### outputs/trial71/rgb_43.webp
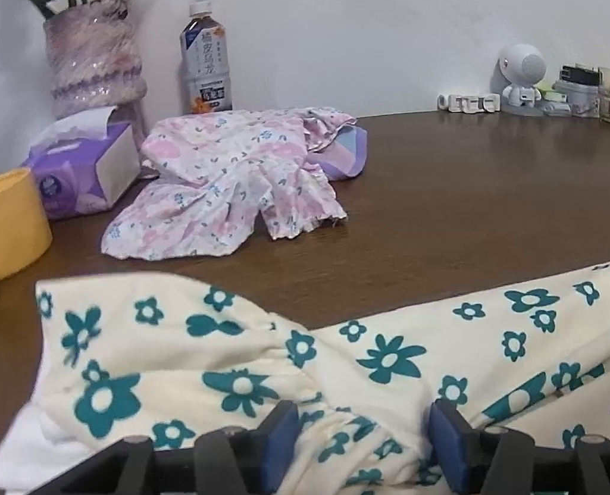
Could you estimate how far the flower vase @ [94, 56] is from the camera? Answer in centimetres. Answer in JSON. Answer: {"estimate_cm": 47.5}
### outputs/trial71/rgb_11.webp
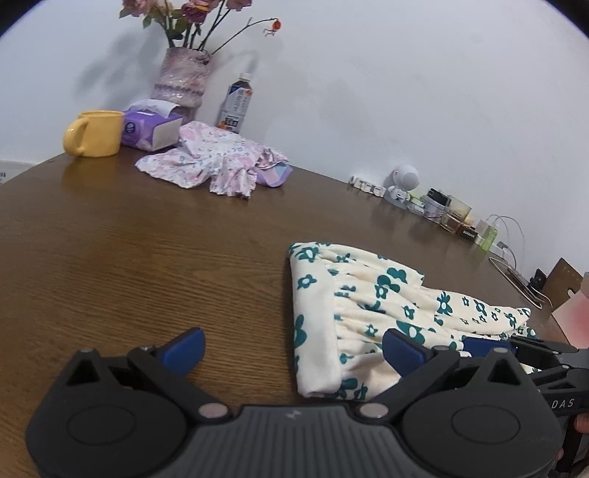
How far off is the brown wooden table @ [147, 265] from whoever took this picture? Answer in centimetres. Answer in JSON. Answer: {"estimate_cm": 19.8}
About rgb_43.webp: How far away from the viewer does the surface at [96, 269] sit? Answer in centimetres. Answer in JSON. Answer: {"estimate_cm": 32.5}
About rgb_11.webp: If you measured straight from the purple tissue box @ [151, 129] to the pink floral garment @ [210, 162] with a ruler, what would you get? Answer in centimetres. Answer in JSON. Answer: {"estimate_cm": 17.9}
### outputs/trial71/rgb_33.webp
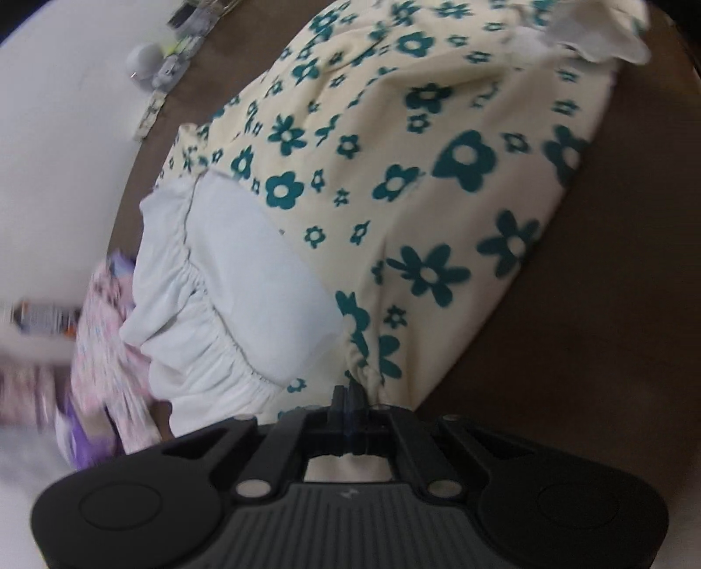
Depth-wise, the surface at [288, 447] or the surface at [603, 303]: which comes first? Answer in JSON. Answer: {"estimate": "surface at [288, 447]"}
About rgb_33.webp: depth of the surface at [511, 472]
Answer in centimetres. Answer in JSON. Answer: {"estimate_cm": 6.2}
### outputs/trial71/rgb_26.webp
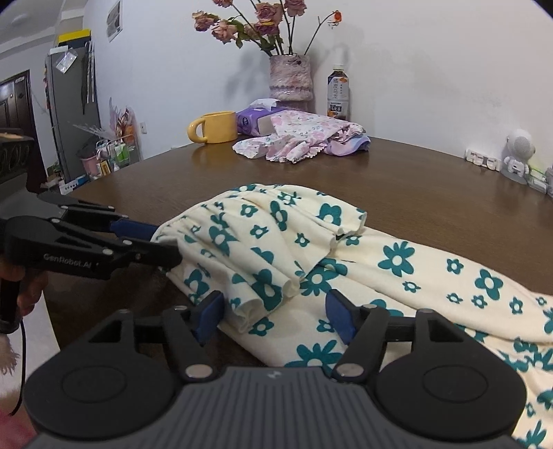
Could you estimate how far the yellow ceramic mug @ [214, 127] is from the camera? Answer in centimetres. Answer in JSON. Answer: {"estimate_cm": 62.1}
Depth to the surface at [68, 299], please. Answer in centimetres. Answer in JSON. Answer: {"estimate_cm": 17.3}
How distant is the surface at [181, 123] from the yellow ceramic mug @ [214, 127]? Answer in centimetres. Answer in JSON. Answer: {"estimate_cm": 80.9}
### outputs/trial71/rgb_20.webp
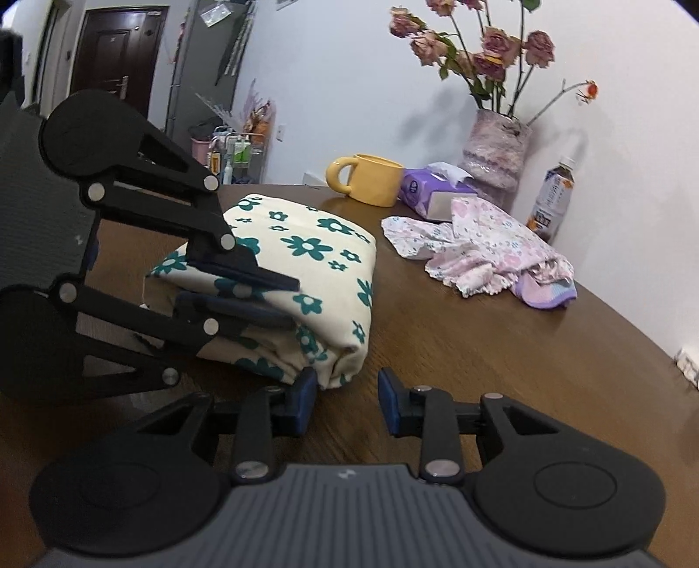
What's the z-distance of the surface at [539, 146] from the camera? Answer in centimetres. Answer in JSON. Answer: {"estimate_cm": 57.0}
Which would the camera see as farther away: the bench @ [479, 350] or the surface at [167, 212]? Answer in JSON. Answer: {"estimate": "bench @ [479, 350]"}
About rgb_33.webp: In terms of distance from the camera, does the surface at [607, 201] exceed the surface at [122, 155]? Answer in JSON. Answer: {"estimate": false}
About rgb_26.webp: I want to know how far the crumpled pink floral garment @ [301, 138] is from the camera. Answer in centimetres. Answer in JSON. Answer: {"estimate_cm": 48.8}
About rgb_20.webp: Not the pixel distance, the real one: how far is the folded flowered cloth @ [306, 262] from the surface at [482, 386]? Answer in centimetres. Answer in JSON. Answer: {"estimate_cm": 15.5}
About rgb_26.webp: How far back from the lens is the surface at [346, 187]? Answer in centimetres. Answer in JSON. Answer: {"estimate_cm": 35.1}
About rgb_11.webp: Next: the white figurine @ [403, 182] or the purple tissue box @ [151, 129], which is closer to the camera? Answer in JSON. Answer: {"estimate": "purple tissue box"}
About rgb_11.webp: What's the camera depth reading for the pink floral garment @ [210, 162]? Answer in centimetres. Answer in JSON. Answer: {"estimate_cm": 39.2}
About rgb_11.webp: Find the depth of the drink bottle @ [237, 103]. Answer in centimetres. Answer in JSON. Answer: {"estimate_cm": 57.9}
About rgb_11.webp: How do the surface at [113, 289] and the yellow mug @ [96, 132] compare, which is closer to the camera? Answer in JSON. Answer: {"estimate": "surface at [113, 289]"}
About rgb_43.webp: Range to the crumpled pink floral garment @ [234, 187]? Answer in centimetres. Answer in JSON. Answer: {"estimate_cm": 37.3}
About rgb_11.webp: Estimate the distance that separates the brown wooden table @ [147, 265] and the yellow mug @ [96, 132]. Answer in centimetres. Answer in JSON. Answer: {"estimate_cm": 35.0}
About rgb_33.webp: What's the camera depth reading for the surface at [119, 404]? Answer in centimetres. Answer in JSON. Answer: {"estimate_cm": 34.6}
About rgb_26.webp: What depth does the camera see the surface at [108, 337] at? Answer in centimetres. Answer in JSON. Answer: {"estimate_cm": 7.0}
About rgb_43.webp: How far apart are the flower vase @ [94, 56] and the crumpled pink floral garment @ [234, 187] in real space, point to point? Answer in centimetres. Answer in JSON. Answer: {"estimate_cm": 30.3}
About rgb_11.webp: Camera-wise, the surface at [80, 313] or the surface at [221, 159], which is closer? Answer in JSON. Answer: {"estimate": "surface at [80, 313]"}
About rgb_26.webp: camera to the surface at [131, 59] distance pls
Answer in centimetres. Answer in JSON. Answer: {"estimate_cm": 131.0}
